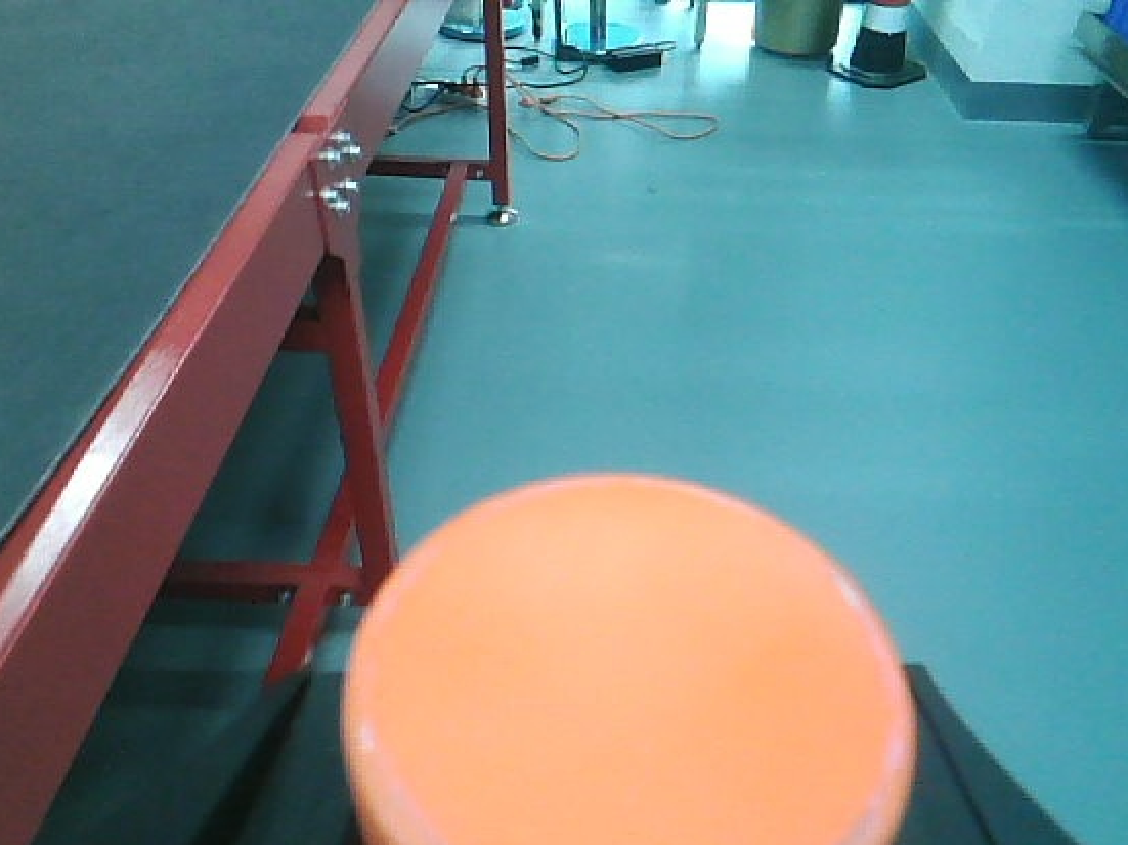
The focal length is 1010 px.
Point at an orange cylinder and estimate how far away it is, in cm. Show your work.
Location: (629, 706)
Endpoints: (342, 728), (916, 728)
Size in the image = 916 - 342 = 574 px
Real size: about 4.8 cm
Distance from the camera = focal length * real size / size in the image = 1010 * 4.8 / 574 = 8.4 cm
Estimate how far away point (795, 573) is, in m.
0.097
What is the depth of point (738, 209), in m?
2.724
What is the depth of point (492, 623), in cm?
9.2
